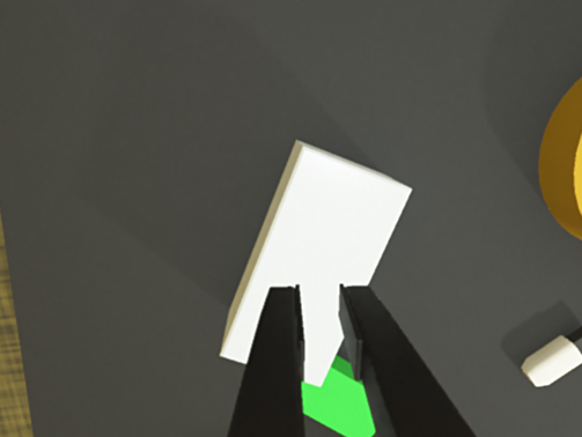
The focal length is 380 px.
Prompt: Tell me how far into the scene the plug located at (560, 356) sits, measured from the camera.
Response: roughly 8.5 inches

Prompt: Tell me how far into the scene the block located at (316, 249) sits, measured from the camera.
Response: roughly 6.3 inches

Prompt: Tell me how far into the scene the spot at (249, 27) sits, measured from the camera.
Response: roughly 6.8 inches

